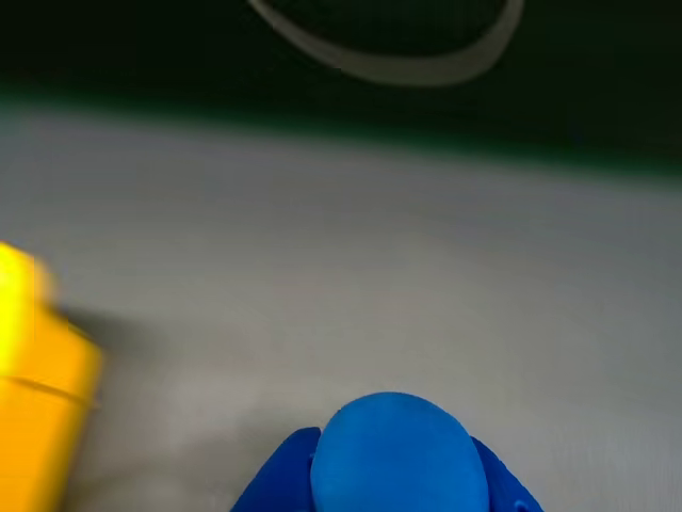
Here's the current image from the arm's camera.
> From the camera's point of view, which is nearer: point <472, 351> or point <140, 86>?
Options: point <472, 351> | point <140, 86>
point <472, 351>
> Report the point-to-point distance between point <140, 86> and point <472, 351>.
Options: 190 millimetres | 117 millimetres | 72 millimetres | 309 millimetres
190 millimetres
> I'd like the distance from the camera to point <603, 409>.
Options: 84 millimetres | 129 millimetres | 199 millimetres | 305 millimetres
129 millimetres
